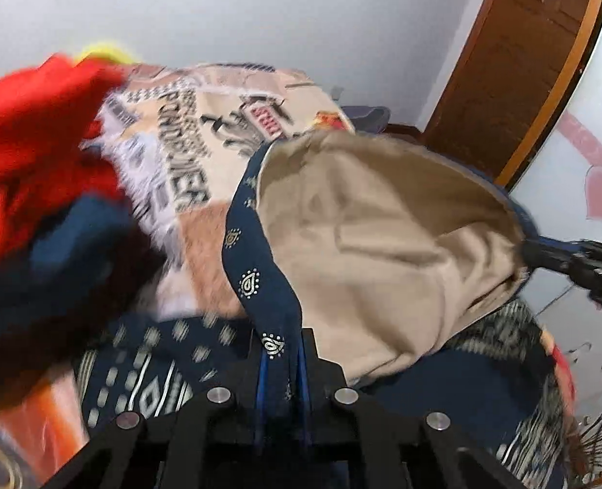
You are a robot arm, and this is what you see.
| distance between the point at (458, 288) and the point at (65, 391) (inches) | 13.0 |
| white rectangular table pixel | no white rectangular table visible |
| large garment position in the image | (380, 252) |
